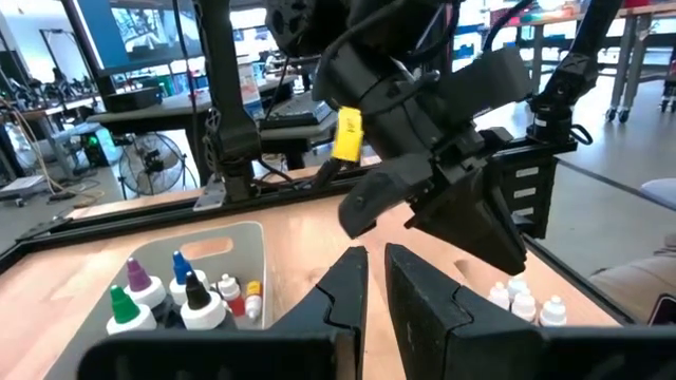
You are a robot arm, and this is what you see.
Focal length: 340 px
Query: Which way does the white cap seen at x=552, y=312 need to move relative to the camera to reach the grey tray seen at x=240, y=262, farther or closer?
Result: farther
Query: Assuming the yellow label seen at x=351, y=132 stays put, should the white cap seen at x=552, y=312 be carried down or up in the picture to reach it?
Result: up
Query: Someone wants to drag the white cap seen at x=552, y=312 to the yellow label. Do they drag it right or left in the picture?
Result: left
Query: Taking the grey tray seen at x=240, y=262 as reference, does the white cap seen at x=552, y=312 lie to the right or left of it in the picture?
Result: right
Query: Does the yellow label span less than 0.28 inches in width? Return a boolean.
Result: false
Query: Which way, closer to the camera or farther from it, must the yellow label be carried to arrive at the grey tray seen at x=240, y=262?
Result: farther
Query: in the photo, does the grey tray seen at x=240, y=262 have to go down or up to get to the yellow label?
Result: up
